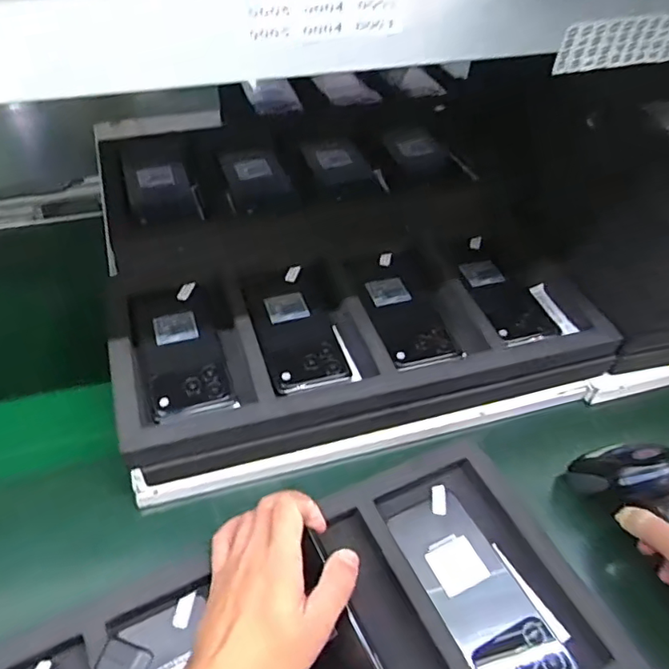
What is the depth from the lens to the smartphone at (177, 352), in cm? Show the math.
Opposite edges: (165, 291), (195, 412)
Physical size across the view ≈ 11.8 cm
Size in the image = √((195 − 165)² + (412 − 291)²) = 125 px
Focal length ≈ 560 px
Depth = focal length × physical size / size in the image = 560 × 11.8 / 125 = 52.9 cm
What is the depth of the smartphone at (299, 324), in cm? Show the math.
Opposite edges: (275, 276), (312, 387)
Physical size across the view ≈ 11.5 cm
Size in the image = √((312 − 275)² + (387 − 276)²) = 117 px
Depth = focal length × physical size / size in the image = 560 × 11.5 / 117 = 55.0 cm
